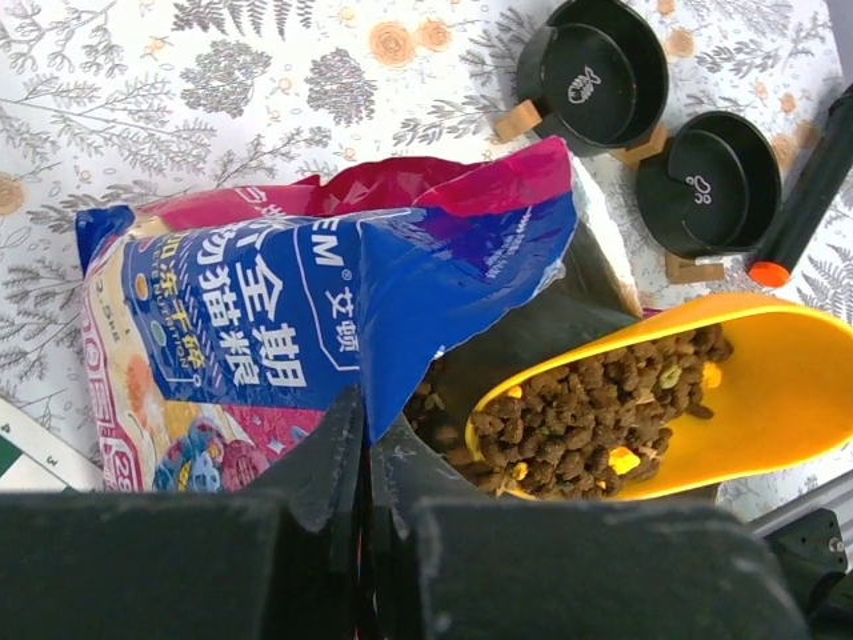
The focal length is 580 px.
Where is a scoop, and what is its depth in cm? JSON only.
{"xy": [821, 376], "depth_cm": 17.6}
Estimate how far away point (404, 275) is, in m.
0.137
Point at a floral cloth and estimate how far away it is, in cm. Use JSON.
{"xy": [8, 112], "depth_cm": 39.4}
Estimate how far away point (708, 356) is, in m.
0.193
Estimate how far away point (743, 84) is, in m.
0.575
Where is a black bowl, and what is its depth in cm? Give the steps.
Location: (707, 186)
Endpoints: (657, 240), (767, 143)
Apparent size = sqrt((767 - 657)^2 + (240 - 143)^2) = 147 px
True size: about 13.4 cm
Depth = focal length * true size / apparent size = 580 * 13.4 / 147 = 52.9 cm
